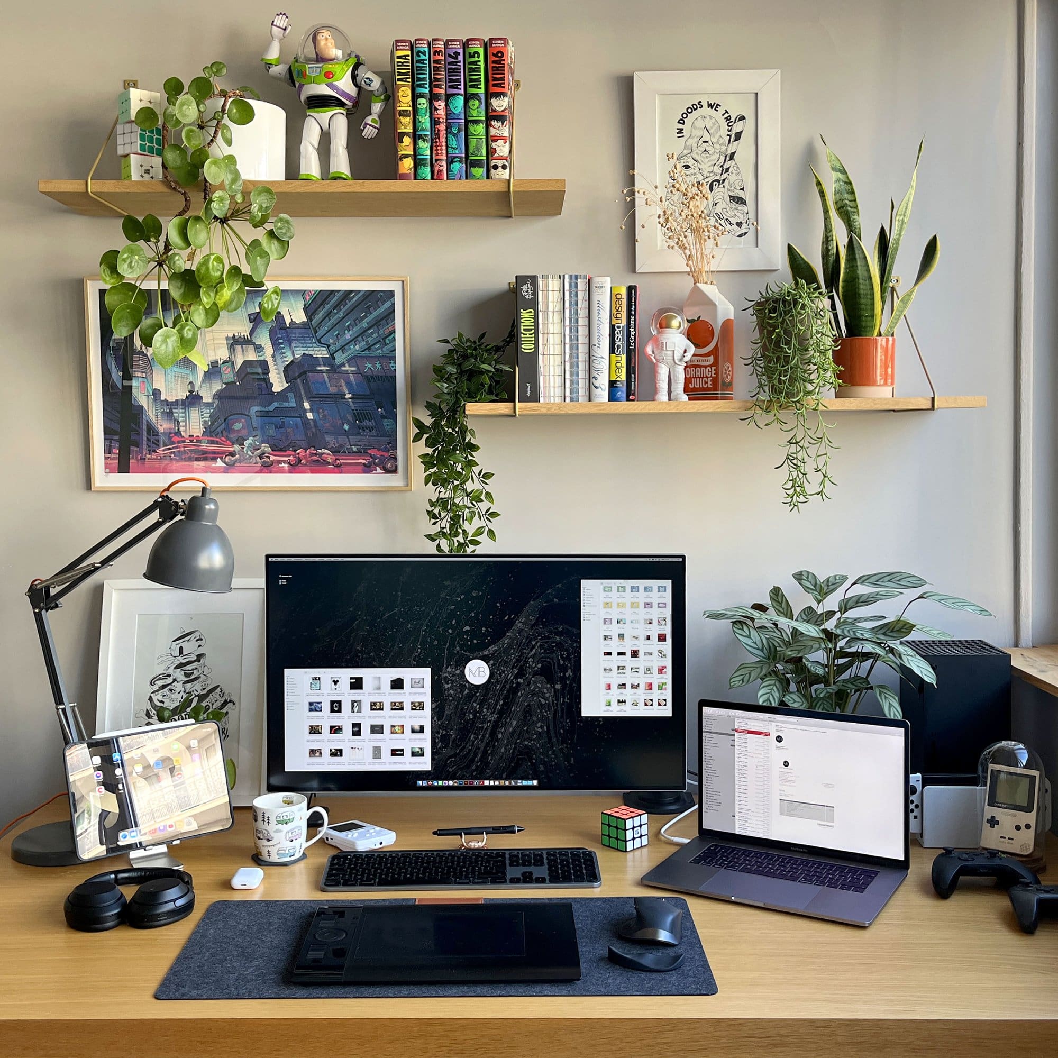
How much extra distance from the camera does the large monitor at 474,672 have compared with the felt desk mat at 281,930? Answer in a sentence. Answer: The large monitor at 474,672 is 0.31 m farther back.
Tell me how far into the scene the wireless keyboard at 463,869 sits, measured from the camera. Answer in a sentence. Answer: The wireless keyboard at 463,869 sits about 2.00 m away.
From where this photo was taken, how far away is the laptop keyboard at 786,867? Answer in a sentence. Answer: I'd say 1.99 m.
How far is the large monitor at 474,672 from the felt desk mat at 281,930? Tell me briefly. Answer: Looks like 0.48 m.
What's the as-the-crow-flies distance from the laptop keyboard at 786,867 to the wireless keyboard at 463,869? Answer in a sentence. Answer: The distance is about 0.43 m.
